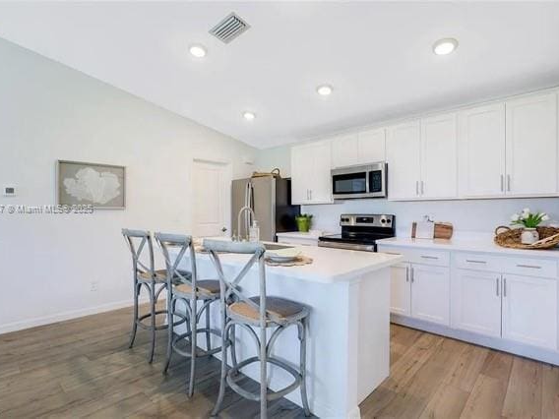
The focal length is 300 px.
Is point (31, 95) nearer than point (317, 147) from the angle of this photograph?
Yes

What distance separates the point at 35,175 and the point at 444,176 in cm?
439

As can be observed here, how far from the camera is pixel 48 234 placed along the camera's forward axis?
333 centimetres

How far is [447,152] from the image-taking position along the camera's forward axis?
10.4 feet

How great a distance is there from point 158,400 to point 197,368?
44 cm

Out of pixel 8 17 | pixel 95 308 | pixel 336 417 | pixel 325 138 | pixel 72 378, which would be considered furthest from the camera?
pixel 325 138

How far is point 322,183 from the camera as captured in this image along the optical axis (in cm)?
427

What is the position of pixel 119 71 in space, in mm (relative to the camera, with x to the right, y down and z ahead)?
(-1851, -1601, 3440)

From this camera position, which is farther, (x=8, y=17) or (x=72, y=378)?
(x=8, y=17)

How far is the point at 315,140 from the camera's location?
461 centimetres

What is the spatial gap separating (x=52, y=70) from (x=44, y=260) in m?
2.14

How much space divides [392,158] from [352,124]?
807 millimetres

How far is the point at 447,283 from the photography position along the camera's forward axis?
2898 mm

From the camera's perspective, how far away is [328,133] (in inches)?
175

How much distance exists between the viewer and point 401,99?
10.8ft

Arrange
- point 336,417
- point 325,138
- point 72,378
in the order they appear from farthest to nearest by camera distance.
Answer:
point 325,138, point 72,378, point 336,417

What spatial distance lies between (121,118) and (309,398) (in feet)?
12.5

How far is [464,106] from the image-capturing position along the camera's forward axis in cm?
324

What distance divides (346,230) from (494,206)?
171cm

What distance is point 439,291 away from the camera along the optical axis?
2940 mm

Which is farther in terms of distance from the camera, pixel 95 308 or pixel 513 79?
pixel 95 308

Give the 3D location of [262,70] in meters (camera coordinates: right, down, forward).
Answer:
(-0.18, -1.43, 3.09)

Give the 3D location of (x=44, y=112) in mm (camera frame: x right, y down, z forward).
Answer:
(-2616, -1082, 3288)
